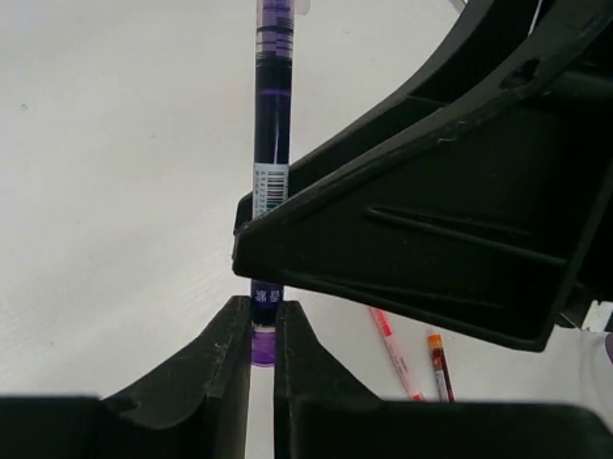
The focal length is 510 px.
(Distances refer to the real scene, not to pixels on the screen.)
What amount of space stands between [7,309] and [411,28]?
463mm

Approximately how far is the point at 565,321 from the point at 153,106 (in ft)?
1.031

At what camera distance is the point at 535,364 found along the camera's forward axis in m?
0.460

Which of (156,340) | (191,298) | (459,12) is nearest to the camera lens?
(156,340)

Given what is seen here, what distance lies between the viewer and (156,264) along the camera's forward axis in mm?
330

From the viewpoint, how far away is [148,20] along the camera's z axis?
0.394m

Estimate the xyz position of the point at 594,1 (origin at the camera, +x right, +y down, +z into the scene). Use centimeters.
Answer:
(5.8, -4.6, 10.7)

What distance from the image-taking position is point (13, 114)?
1.049 ft

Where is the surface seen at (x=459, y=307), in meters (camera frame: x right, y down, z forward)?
(0.039, 0.020, 0.131)

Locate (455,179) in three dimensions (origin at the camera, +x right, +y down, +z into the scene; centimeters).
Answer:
(3.5, -1.2, 12.3)

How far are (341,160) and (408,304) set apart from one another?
0.152 ft

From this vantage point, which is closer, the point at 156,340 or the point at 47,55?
the point at 156,340

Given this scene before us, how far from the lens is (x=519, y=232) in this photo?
5.03 inches

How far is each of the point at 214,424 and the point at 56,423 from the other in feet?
0.167

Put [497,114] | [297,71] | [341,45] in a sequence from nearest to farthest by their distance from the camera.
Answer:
[497,114] < [297,71] < [341,45]

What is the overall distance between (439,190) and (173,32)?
0.341m

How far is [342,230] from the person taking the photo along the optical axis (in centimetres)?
12.6

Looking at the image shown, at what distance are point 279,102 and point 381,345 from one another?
11.61 inches

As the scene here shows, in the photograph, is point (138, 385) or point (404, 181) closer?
point (138, 385)

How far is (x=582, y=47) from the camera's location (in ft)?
0.347

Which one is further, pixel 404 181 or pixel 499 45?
pixel 499 45

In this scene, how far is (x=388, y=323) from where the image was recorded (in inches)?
15.55

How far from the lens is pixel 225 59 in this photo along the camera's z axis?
41.6 centimetres
